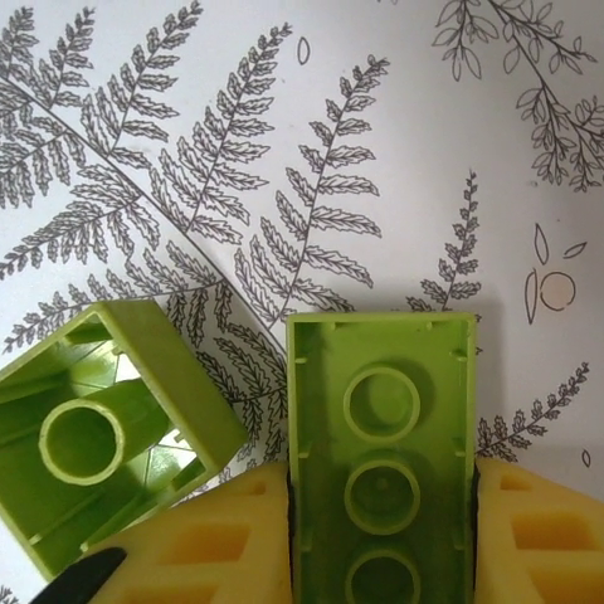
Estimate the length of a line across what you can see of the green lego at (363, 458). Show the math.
True size ≈ 3.2 cm
Opposite edges: (290, 458), (473, 458)
Size in pixels = 473 - 290 = 183 px
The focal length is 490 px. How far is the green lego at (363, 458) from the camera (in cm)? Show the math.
Distance from the camera = focal length · true size / size in pixels = 490 · 3.2 / 183 = 8.6 cm
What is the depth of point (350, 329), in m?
0.088
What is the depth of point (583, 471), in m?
0.097
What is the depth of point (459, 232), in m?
0.096
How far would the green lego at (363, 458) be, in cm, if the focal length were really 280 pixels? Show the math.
Distance from the camera = focal length · true size / size in pixels = 280 · 3.2 / 183 = 4.9 cm
